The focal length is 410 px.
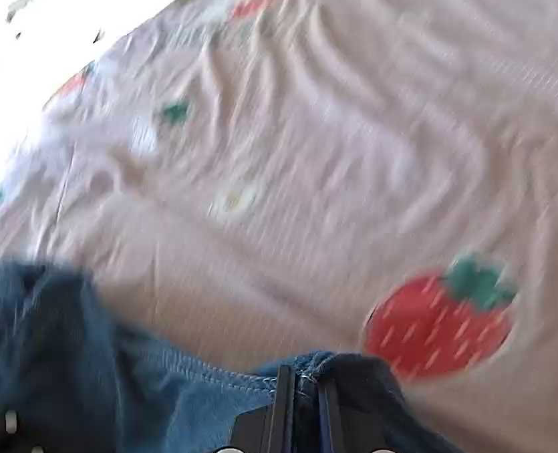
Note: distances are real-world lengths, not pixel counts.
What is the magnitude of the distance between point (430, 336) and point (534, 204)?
0.091 metres

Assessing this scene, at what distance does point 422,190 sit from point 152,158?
230mm

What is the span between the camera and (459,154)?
0.221 metres

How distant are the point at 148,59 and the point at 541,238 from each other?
0.506m

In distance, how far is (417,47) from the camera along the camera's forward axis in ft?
1.007

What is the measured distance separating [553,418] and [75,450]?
218mm

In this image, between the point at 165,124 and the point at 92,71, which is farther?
the point at 92,71

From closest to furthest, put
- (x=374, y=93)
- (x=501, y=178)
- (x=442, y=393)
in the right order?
(x=442, y=393) → (x=501, y=178) → (x=374, y=93)

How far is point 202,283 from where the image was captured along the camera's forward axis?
231 millimetres

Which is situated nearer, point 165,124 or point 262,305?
point 262,305

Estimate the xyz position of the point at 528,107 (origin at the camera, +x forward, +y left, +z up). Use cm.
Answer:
(22.5, -16.0, 8.3)

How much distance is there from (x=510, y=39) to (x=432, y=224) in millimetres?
205

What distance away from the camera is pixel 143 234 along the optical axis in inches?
11.10

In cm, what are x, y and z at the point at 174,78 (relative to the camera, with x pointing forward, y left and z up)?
(42.7, 11.7, 16.7)

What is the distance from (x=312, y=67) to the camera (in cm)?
33.3

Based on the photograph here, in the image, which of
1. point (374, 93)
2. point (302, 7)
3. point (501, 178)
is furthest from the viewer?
point (302, 7)

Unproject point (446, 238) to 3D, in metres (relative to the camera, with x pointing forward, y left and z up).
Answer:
(0.194, -0.084, -0.005)

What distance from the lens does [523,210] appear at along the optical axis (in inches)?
7.24

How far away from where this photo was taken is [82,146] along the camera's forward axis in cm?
41.0

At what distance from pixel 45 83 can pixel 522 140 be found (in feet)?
4.690

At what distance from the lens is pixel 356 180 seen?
0.240 m

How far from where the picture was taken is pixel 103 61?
0.554 metres

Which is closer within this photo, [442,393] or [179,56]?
[442,393]
